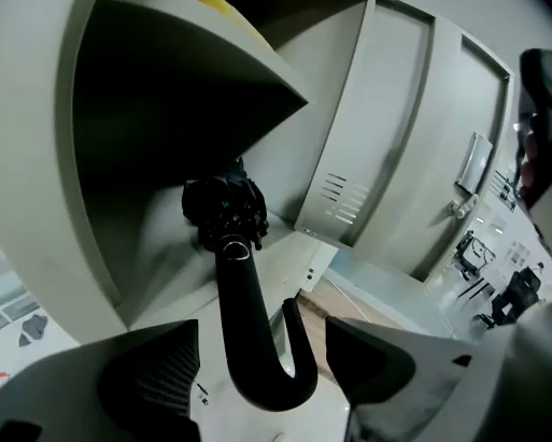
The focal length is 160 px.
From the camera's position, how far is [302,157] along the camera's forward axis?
257mm

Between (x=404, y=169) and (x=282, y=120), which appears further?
(x=282, y=120)

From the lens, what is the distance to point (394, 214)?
8.57 inches

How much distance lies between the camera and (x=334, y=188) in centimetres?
24.6

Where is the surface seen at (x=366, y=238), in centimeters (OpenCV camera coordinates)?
(14.5, 2.5, 24.3)

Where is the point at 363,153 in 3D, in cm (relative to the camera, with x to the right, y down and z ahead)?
(12.5, -10.0, 21.6)

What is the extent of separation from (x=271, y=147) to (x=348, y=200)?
0.511ft

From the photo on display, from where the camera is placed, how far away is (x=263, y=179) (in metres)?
0.30

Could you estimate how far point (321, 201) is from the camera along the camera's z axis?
25.7 cm

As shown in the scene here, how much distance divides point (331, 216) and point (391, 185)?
3.95 inches

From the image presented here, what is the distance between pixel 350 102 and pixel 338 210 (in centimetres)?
16.1

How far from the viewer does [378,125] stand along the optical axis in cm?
19.6

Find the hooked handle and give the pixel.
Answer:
[256, 344]

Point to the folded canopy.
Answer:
(228, 213)

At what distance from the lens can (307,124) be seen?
0.24 m

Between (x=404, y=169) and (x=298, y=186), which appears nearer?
(x=404, y=169)

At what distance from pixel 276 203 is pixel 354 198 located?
137 mm

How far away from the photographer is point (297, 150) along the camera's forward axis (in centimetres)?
25.7
